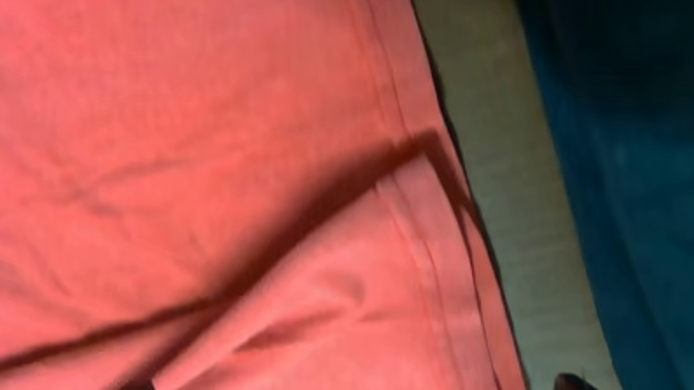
the spot at pixel 254,357 camera distance	22.1 centimeters.
range the spot at pixel 35,389 to the spot at pixel 418,385	16.3 centimeters.
farthest of the spot at pixel 374,301 and the spot at pixel 621,25	The spot at pixel 374,301.
the spot at pixel 189,301 distance from lens	21.9 centimeters.
the spot at pixel 621,25 distance from the spot at pixel 374,301	12.0 centimeters.
real distance the spot at pixel 189,301 to the spot at pixel 254,357	3.3 centimeters.
